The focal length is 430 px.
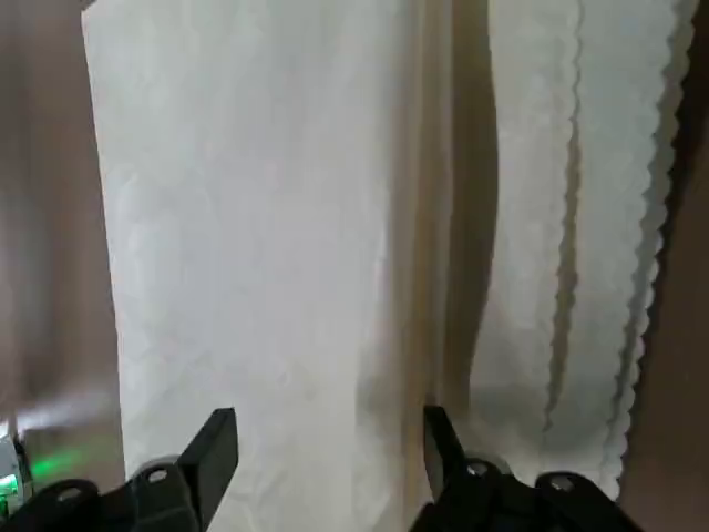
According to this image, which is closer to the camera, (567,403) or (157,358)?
(567,403)

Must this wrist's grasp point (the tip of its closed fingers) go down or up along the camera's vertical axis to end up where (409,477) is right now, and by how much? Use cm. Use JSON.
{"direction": "down", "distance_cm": 2.8}

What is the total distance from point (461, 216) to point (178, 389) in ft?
0.817

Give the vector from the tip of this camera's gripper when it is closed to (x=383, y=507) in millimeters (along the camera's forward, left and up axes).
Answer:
(21, -20, -44)

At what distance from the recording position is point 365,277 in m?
0.173

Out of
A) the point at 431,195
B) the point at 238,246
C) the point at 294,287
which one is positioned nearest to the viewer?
the point at 431,195

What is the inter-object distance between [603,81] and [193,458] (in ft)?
0.474

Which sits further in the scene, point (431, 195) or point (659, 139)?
point (431, 195)

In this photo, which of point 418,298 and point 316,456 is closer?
point 418,298

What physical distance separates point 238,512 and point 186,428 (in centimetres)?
7.3

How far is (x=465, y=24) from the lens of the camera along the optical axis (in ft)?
0.433

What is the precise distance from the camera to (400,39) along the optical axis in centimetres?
14.7

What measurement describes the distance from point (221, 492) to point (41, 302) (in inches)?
24.40

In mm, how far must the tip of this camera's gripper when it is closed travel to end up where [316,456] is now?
63

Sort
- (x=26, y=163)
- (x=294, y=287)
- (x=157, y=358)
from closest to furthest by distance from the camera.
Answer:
1. (x=294, y=287)
2. (x=157, y=358)
3. (x=26, y=163)

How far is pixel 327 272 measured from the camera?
186 mm

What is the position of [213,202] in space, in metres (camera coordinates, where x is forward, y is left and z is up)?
(0.245, 0.081, 0.038)

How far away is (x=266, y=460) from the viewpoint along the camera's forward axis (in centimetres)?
23.6

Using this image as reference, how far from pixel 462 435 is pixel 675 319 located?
0.256ft

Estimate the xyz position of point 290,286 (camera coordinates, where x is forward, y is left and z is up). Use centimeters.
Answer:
(20.4, 3.1, -0.9)

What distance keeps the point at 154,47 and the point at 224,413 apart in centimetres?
24.5

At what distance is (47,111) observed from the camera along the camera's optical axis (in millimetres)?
475

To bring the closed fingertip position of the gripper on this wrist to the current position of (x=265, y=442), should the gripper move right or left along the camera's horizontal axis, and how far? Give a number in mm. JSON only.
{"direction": "left", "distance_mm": 41}

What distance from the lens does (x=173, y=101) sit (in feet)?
0.862

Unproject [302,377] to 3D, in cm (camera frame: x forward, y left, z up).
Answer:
(20.6, 2.5, -5.3)

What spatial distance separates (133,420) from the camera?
1.191ft

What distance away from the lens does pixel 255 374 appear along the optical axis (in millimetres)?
234
